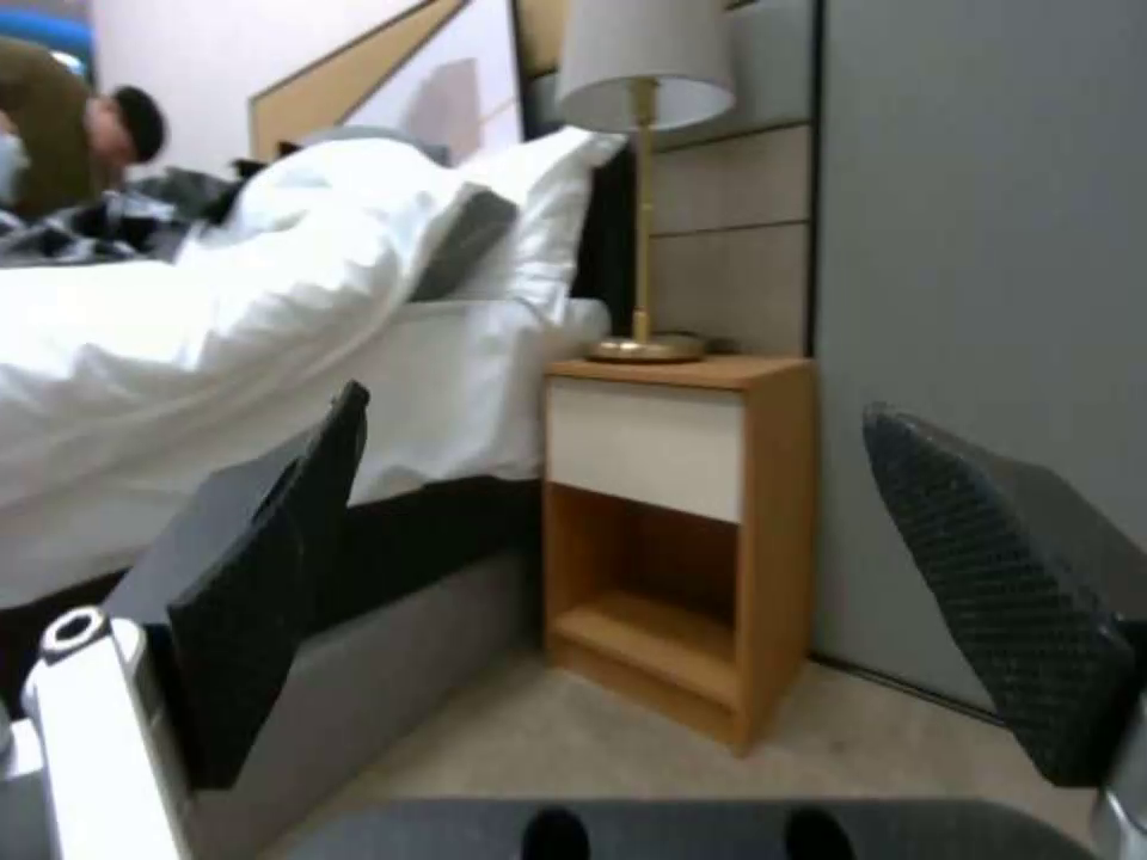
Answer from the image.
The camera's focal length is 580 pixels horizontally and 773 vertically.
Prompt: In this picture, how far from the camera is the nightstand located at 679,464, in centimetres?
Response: 84.9 centimetres

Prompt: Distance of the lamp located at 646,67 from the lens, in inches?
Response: 33.4 inches

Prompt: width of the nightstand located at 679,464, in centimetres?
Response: 46.1 centimetres

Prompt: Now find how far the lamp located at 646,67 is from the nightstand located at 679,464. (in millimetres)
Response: 439 millimetres

